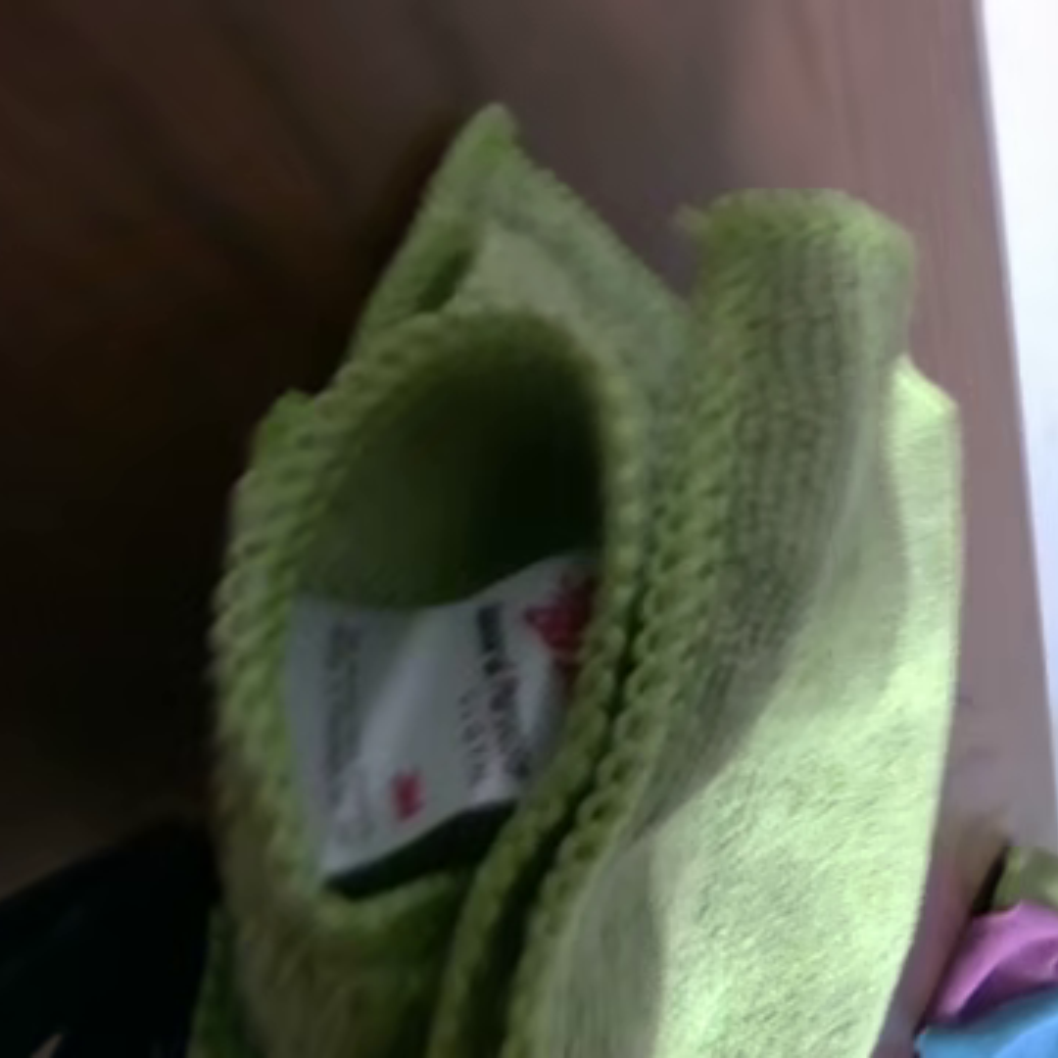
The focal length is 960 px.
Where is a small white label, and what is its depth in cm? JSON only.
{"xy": [424, 689], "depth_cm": 8.3}
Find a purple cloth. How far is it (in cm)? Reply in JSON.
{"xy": [1027, 950], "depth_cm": 59.3}
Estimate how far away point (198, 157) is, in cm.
9.2
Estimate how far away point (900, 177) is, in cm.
22.6
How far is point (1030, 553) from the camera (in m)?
0.458
